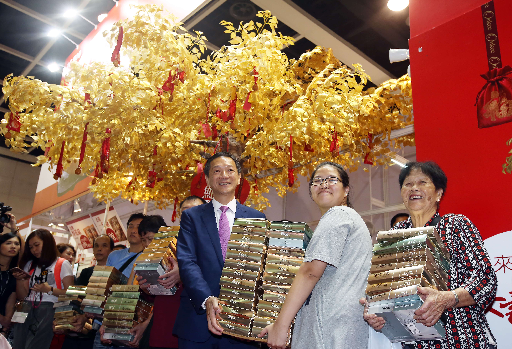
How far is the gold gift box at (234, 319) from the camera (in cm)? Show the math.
Opposite edges: (219, 315), (250, 323)
Real span ≈ 13.9 cm
Span in pixels = √((250 - 219)² + (323 - 315)²) = 32 px
Focal length ≈ 400 px
Depth = focal length × real span / span in pixels = 400 × 13.9 / 32 = 173.8 cm
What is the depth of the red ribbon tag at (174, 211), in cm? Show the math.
Opposite edges: (177, 196), (172, 222)
Real span ≈ 27.9 cm
Span in pixels = √((177 - 172)² + (222 - 196)²) = 26 px
Depth = focal length × real span / span in pixels = 400 × 27.9 / 26 = 429.2 cm
